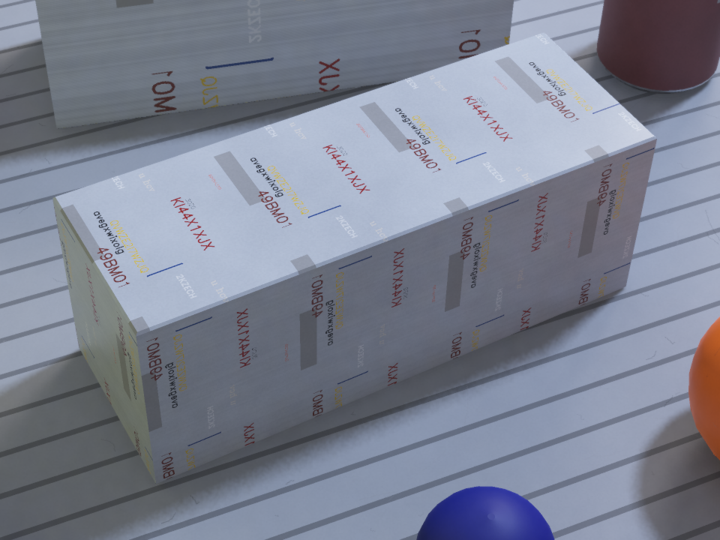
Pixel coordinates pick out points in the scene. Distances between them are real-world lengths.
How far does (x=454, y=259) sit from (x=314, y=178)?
5.4 cm

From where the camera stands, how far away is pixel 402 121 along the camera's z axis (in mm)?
502

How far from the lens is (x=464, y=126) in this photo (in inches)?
19.69

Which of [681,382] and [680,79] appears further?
[680,79]

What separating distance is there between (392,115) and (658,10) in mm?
155

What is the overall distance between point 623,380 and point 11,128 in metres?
0.27

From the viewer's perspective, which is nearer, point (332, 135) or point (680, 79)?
point (332, 135)

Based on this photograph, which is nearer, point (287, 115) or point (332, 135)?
point (332, 135)

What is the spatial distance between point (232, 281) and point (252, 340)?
2.3 centimetres

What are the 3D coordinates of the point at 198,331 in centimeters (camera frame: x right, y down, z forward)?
(-4.9, 1.8, 44.4)

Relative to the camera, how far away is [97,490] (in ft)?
1.58

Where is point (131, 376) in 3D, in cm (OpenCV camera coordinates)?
(-7.1, 3.3, 45.7)

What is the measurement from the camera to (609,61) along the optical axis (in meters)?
0.63

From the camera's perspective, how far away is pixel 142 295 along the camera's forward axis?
1.450 ft

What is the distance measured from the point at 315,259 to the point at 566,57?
5.38 inches

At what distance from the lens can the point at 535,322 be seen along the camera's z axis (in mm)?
535

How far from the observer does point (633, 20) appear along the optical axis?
23.99 inches

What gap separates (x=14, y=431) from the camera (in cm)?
49.8

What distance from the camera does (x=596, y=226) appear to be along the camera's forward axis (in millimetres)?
515

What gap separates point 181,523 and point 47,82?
0.24 metres

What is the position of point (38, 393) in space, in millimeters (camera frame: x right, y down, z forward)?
(-111, 43, 510)
